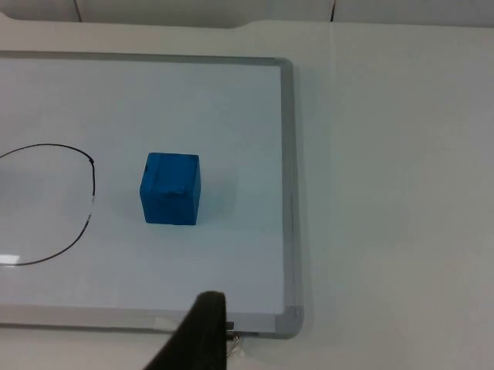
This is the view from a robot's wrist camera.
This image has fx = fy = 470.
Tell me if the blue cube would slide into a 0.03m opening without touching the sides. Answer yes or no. no
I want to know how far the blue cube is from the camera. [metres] 0.427m
